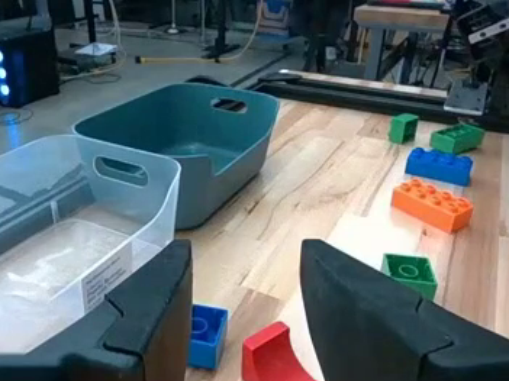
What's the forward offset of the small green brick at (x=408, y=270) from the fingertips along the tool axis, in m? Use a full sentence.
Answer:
Counting only the direction the gripper points, the small green brick at (x=408, y=270) is ahead of the jaw tips by 0.198 m.
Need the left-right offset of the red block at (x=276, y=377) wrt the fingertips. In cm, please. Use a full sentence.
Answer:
Centering the tool tip on the red block at (x=276, y=377) calls for a sideways translation of 3.1 cm to the right.
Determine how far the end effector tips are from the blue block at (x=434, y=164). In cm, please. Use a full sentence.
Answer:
The blue block at (x=434, y=164) lies roughly 43.6 cm from the fingertips.
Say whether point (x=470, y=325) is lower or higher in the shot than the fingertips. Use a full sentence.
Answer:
Point (x=470, y=325) is lower in the shot.
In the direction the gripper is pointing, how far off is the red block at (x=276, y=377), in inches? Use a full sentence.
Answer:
The approach-axis offset between the TCP and the red block at (x=276, y=377) is 4.4 in.
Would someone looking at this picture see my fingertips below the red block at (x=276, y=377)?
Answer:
No.
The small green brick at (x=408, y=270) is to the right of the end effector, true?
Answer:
yes
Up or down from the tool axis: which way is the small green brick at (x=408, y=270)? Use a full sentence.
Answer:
To aim directly at the small green brick at (x=408, y=270), the end effector must shift, in its own frame, down.
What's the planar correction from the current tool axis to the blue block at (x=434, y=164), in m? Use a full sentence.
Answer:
The sideways and vertical offset from the gripper's axis to the blue block at (x=434, y=164) is 0.227 m to the right and 0.091 m down.
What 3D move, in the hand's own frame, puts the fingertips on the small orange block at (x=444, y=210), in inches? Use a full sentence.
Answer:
In the end effector's own frame, reaching the small orange block at (x=444, y=210) takes a move of 7.7 in to the right, 4.1 in down and 10.6 in forward.
